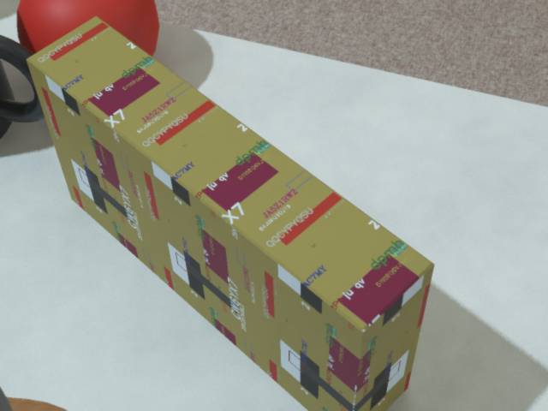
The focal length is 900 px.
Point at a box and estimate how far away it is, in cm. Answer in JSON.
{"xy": [234, 223], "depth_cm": 30.3}
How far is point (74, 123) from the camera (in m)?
0.358
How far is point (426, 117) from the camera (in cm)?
45.4
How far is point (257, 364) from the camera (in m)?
0.370
